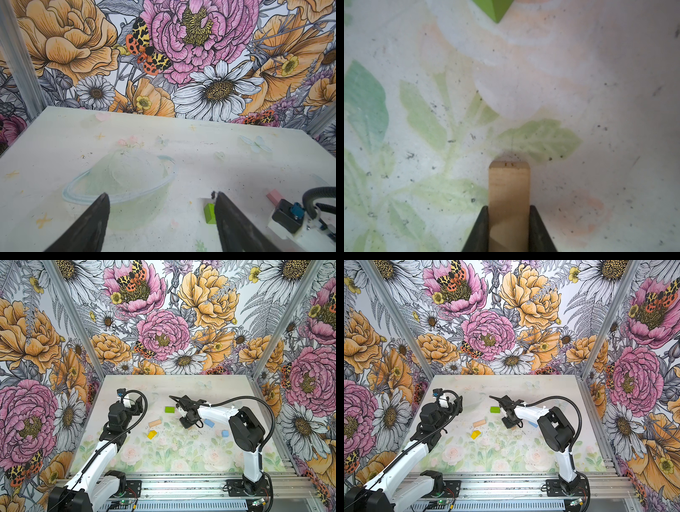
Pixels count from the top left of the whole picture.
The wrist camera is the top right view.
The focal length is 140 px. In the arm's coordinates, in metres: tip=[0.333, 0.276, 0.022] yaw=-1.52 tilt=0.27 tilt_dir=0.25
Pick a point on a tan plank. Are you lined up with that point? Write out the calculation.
Tan plank: at (508, 185)
Spot straight below the gripper: (506, 214)
Offset right in the picture ≈ 0.002 m
Offset up in the picture ≈ 0.024 m
Picture right, in the arm's axes = (cos(yaw), sin(yaw)) = (cos(-1.52), sin(-1.52)) = (0.051, -0.999)
Picture up, in the arm's axes = (-sin(yaw), cos(yaw)) = (0.999, 0.051)
Move = offset right · picture right + offset up · picture up = 0.002 · (0.051, -0.999) + 0.024 · (0.999, 0.051) = (0.024, -0.001) m
Target = tip + move = (0.333, 0.276) + (0.024, -0.001) = (0.357, 0.275) m
Distance to move = √(0.024² + (-0.001)²) = 0.024 m
Lined up (within 0.02 m)? 0.024 ≥ 0.02, so no
